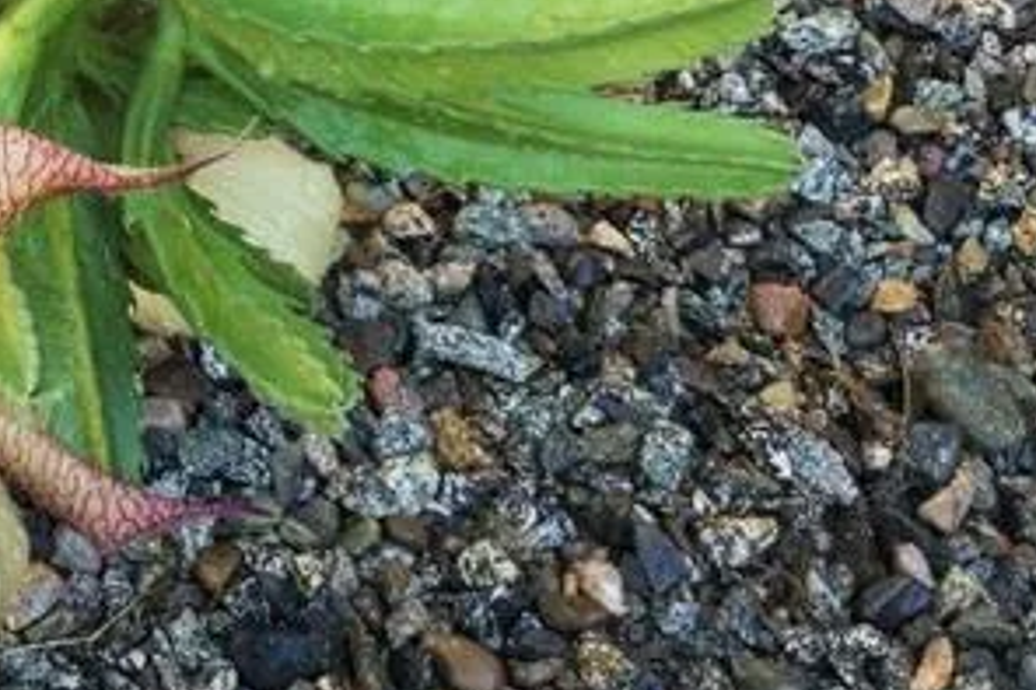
[request] How far is the cream colored bud @ (257, 208) from me, looking through this camera in metres? Answer in JSON.
[reply] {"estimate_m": 1.14}
[request] How far is point (1013, 352) from me, looking through this camera in metres? Answer in JSON.
[reply] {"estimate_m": 1.28}
[request] How far is point (638, 387) from me, looking through this camera in metres? Answer in JSON.
[reply] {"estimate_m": 1.26}
[request] How far is point (463, 8) from me, looking through this camera in metres? Answer in JSON.
[reply] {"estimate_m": 1.00}
[request] How far is point (726, 401) from me, looking through this camera in metres? Answer in JSON.
[reply] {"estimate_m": 1.26}
[request] Distance of point (463, 8) relative to the cream colored bud @ (257, 208) in metres? Answer in JSON.
[reply] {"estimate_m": 0.16}
